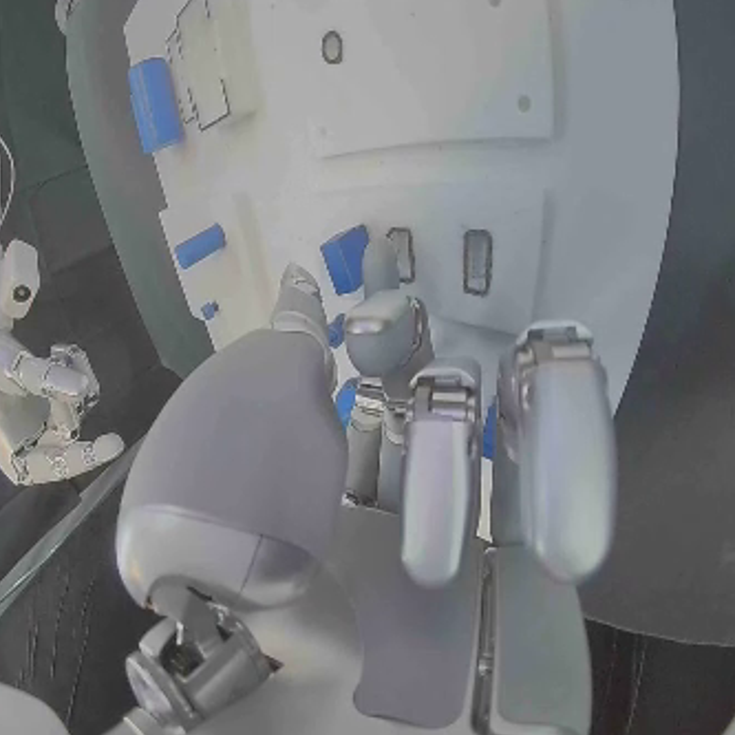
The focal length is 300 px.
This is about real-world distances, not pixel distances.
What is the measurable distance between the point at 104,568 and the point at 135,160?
97.6 centimetres

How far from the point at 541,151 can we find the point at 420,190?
5.2 centimetres

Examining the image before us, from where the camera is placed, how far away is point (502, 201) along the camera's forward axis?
10.4 centimetres

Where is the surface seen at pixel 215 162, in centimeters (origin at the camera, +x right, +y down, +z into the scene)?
(-11.2, -12.3, 18.2)

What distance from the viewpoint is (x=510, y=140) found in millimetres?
95

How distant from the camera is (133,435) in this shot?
43.70 inches

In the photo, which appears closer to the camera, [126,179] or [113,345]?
[126,179]

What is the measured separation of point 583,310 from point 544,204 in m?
0.040

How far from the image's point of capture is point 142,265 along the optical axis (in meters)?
0.393

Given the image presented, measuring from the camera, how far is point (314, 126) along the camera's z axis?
4.98 inches

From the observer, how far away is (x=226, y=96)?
4.96 inches

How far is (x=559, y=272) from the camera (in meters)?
0.110

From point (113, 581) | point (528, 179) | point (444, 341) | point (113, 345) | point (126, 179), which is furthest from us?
point (113, 345)

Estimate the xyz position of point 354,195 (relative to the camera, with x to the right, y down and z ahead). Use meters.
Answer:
(-0.005, -0.068, 0.138)

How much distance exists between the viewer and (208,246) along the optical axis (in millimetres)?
189

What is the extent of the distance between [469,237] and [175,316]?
1.447ft

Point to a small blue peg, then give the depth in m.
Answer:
(345, 261), 0.127 m
